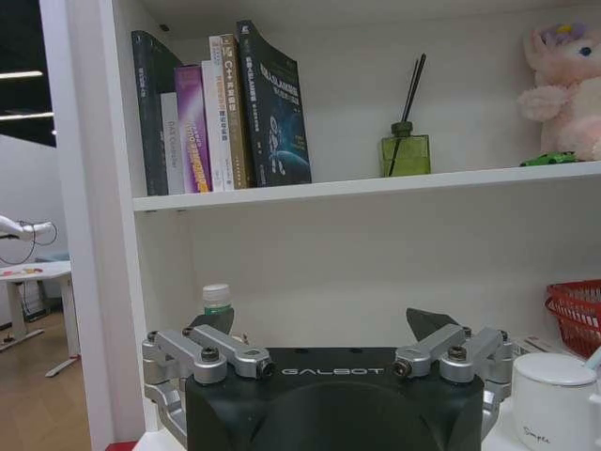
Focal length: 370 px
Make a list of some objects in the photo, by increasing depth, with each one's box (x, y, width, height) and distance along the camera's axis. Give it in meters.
white mug: [512, 353, 89, 98]; 0.415 m
white book: [209, 36, 26, 155]; 0.475 m
plastic bottle: [203, 284, 29, 31]; 0.555 m
brown book: [221, 34, 33, 155]; 0.557 m
green toy car: [520, 152, 58, 14]; 0.565 m
white book: [202, 61, 22, 131]; 0.568 m
purple book: [175, 66, 37, 127]; 0.573 m
dark blue book: [131, 30, 51, 165]; 0.578 m
white book: [161, 92, 23, 102]; 0.587 m
dark blue book: [238, 21, 73, 166]; 0.614 m
red plastic basket: [546, 280, 55, 78]; 0.645 m
pink plush toy: [518, 23, 83, 138]; 0.649 m
green reed diffuser bottle: [380, 54, 51, 123]; 0.712 m
white table: [0, 261, 80, 116]; 2.788 m

